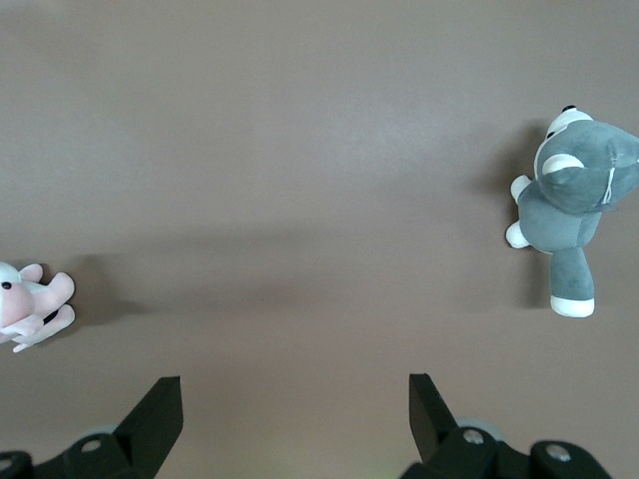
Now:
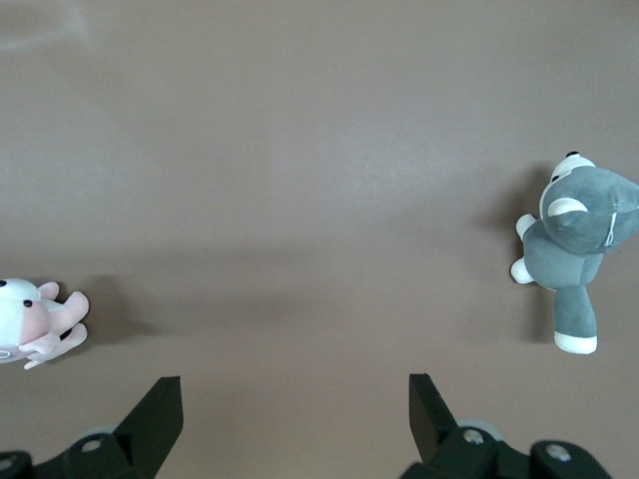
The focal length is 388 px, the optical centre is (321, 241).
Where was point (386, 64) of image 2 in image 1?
[370, 20]
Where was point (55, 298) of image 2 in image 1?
[39, 280]
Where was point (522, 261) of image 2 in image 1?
[517, 225]
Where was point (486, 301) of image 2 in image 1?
[481, 268]
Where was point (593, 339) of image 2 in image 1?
[590, 302]
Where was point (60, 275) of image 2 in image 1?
[42, 257]
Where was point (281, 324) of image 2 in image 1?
[271, 298]
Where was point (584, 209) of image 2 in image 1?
[580, 164]
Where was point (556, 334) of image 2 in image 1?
[552, 298]
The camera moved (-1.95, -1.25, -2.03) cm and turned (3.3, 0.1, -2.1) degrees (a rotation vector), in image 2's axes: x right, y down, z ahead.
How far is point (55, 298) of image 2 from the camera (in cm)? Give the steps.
Same point in image 1: (39, 280)
Lens distortion: small
Without the rotation = (39, 280) rotated by (-3.3, -0.1, 2.1) degrees = (34, 292)
Shift in x = 34 − 55 = -21 px
Pixels from centre = 34 − 321 = -287 px
Depth = (focal length × move right − pixels from centre × move ahead) ÷ shift = (388 × (-1.95) − (-287) × (-2.03)) ÷ (-21) = (-756.6 − 582.61) ÷ (-21) = -1339.21 ÷ (-21) = 63.8 cm
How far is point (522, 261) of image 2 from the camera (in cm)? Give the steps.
Same point in image 1: (517, 225)
Lens distortion: small
Without the rotation = (517, 225) rotated by (-3.3, -0.1, 2.1) degrees = (516, 255)
Shift in x = 516 − 522 = -6 px, too small to triangulate
Depth ≈ 60.3 cm
